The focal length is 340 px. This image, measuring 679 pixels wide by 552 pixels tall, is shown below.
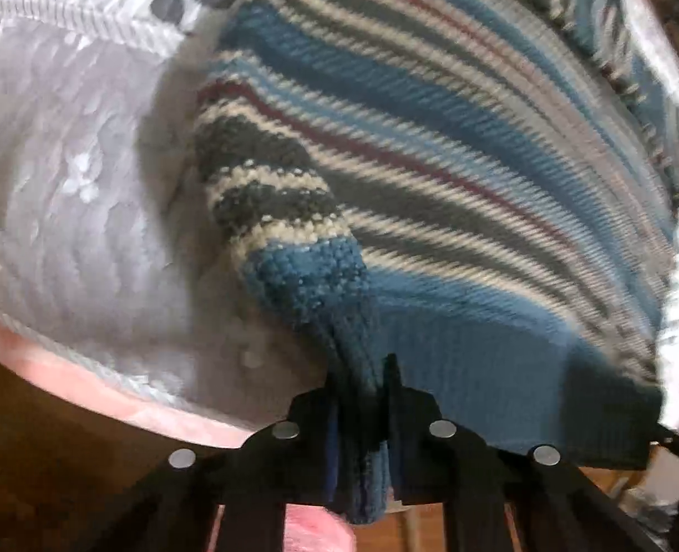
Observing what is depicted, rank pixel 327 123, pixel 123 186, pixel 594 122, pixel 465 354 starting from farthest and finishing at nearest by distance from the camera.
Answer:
pixel 594 122, pixel 465 354, pixel 327 123, pixel 123 186

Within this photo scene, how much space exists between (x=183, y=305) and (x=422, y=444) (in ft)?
0.364

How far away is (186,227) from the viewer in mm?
135

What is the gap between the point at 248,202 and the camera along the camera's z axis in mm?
111

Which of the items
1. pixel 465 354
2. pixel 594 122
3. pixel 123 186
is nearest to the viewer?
pixel 123 186

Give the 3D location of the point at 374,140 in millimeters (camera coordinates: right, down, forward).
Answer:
(16, -64, 151)

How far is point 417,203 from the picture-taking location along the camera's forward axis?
160 mm

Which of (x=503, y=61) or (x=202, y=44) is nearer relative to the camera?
(x=202, y=44)

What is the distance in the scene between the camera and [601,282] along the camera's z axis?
0.730 ft

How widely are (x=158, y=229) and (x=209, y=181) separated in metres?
0.036

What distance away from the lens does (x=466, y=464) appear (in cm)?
6.0

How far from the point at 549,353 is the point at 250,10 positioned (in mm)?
266

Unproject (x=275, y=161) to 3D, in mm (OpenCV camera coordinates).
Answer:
(-25, -44, 124)

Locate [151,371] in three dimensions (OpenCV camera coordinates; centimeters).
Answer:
(-8.3, 4.2, 12.9)

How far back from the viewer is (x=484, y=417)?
0.167m

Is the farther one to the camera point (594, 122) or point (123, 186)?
point (594, 122)

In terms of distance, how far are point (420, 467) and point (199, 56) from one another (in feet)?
0.581

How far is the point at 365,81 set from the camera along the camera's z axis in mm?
146

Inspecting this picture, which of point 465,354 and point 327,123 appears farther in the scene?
point 465,354

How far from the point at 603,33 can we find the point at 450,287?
31.1 centimetres

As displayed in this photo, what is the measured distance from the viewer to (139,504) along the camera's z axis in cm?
4.9

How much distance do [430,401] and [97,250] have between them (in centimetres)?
14.1

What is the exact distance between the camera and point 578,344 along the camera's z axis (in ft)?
0.704
